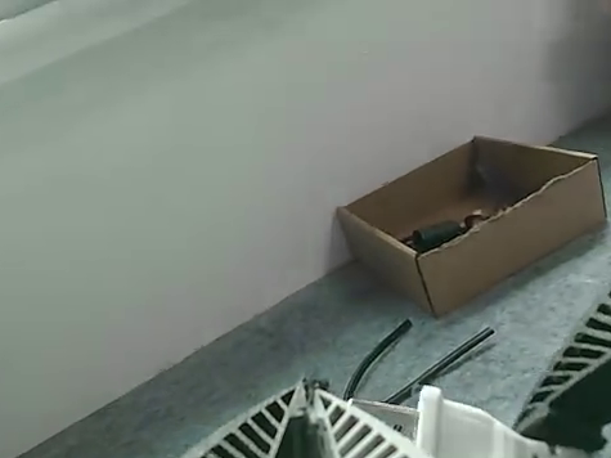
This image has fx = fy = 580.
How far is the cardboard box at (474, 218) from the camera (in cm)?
41.5
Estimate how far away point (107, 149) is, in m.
0.419
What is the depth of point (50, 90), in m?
0.393
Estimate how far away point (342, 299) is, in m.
0.474
